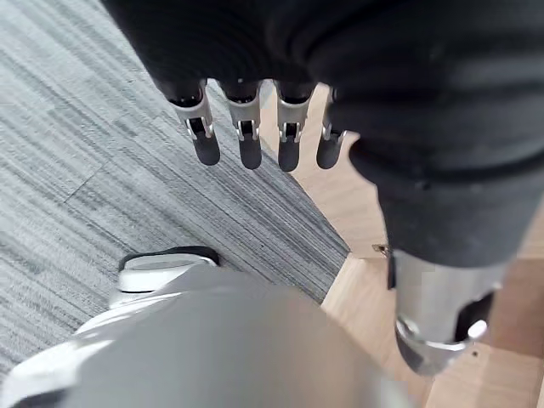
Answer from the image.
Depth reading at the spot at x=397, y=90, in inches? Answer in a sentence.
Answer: The distance between the camera and the spot at x=397, y=90 comes out to 1.8 in.
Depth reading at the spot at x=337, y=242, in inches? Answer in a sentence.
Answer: The distance between the camera and the spot at x=337, y=242 comes out to 27.9 in.
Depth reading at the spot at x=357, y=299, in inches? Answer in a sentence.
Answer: The distance between the camera and the spot at x=357, y=299 comes out to 24.6 in.
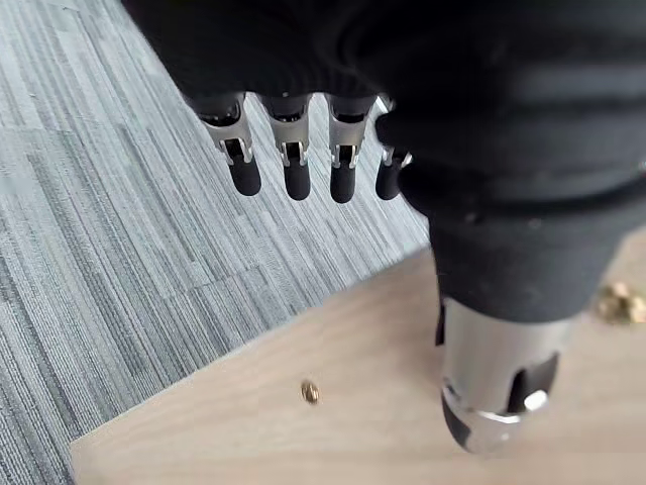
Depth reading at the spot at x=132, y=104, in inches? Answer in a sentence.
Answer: The distance between the camera and the spot at x=132, y=104 comes out to 35.7 in.
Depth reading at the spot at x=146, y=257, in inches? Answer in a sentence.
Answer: The distance between the camera and the spot at x=146, y=257 comes out to 28.9 in.
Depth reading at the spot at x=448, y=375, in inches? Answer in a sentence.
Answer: The distance between the camera and the spot at x=448, y=375 comes out to 2.6 in.
